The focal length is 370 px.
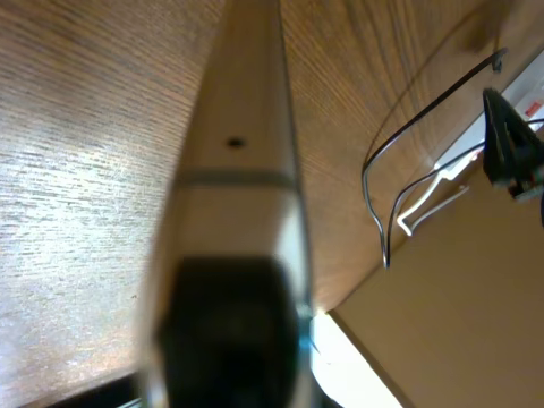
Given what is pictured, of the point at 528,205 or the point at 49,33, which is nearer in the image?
the point at 49,33

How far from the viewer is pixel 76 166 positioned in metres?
0.135

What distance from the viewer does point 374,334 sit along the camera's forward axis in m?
0.941

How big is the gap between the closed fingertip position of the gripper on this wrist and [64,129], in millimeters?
92

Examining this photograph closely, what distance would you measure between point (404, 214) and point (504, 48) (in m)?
0.305

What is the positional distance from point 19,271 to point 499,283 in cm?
92.5

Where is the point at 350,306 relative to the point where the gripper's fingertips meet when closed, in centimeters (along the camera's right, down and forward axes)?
(21.2, 23.6, 88.1)

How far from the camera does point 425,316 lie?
893 millimetres

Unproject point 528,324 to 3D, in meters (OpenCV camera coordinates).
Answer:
(0.543, 0.256, 0.793)

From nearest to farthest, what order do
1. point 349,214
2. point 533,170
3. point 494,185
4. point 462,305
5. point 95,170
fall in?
point 95,170 < point 533,170 < point 494,185 < point 349,214 < point 462,305

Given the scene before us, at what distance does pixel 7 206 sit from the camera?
0.127 metres

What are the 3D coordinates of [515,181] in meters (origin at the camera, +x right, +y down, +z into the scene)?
(0.191, -0.017, 0.295)

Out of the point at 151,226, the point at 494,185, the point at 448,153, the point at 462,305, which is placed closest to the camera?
the point at 151,226

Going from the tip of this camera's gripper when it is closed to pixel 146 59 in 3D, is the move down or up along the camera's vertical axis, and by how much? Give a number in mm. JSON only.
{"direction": "up", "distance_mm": 84}

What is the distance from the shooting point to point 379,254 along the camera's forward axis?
78.2 centimetres

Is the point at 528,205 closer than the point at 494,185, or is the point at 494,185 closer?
the point at 494,185

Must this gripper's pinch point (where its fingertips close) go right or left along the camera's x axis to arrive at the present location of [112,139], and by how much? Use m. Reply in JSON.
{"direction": "left", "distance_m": 0.056}

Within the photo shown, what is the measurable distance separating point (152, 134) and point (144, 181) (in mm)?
26

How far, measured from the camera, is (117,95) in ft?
0.415

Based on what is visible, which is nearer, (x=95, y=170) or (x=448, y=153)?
(x=95, y=170)

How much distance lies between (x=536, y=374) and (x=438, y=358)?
0.185 metres

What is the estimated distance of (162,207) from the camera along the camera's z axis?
0.611 ft

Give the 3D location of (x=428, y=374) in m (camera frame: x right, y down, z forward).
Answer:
(0.368, 0.400, 0.871)

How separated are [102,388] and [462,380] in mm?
823

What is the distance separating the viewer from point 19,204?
12.9 cm

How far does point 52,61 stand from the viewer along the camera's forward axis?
105 mm

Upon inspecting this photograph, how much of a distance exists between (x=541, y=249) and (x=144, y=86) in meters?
0.929
